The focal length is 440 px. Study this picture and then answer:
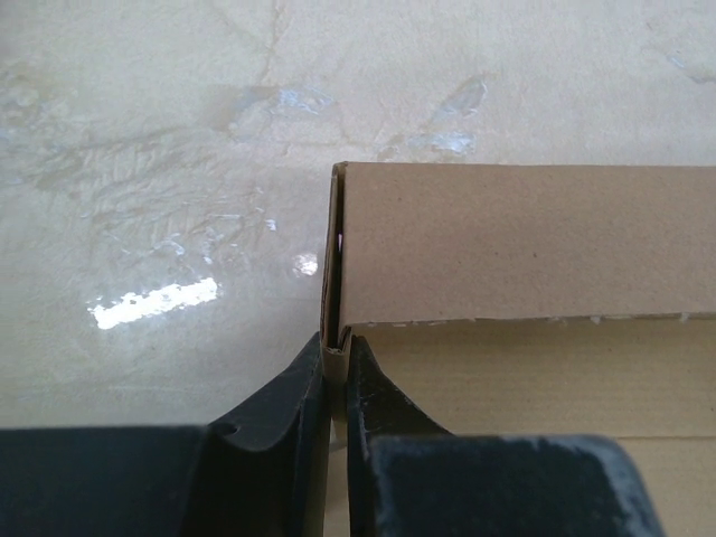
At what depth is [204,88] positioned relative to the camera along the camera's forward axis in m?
0.189

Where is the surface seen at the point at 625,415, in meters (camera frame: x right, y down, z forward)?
(0.104, 0.057, 0.172)

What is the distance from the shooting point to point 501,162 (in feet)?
0.669

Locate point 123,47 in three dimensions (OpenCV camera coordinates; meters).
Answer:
(-0.105, -0.097, 0.187)

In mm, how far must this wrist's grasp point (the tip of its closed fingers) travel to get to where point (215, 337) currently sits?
64

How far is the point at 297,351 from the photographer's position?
18.5 centimetres

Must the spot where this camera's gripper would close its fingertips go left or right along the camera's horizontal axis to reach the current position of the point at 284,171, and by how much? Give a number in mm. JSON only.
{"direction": "left", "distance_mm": 27}

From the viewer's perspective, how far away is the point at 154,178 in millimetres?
184

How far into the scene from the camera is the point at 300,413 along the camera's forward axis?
0.269ft

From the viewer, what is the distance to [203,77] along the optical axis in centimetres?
19.0

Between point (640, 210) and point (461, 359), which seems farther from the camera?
point (461, 359)

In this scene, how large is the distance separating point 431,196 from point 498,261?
0.023 meters

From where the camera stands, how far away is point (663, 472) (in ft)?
0.545

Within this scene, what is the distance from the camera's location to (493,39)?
20.9 centimetres

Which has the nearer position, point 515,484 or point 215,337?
point 515,484

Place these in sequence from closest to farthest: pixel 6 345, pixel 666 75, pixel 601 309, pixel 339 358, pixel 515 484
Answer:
1. pixel 515 484
2. pixel 601 309
3. pixel 339 358
4. pixel 6 345
5. pixel 666 75

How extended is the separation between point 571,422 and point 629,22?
19.9cm

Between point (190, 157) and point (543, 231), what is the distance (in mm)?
151

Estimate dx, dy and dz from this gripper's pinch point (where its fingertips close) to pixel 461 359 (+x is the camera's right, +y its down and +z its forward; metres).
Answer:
(0.046, 0.010, 0.023)

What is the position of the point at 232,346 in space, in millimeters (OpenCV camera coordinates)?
(-56, 31, 182)

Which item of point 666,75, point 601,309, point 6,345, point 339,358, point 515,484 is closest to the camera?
point 515,484

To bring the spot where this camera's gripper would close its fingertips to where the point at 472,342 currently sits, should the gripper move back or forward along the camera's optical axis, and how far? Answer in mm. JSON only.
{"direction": "forward", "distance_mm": 23}

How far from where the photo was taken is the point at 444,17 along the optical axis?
0.678 feet

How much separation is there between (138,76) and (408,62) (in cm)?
12.0

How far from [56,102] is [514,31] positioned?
0.210 metres

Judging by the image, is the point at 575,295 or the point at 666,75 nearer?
the point at 575,295

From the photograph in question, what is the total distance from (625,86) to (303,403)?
0.742 feet
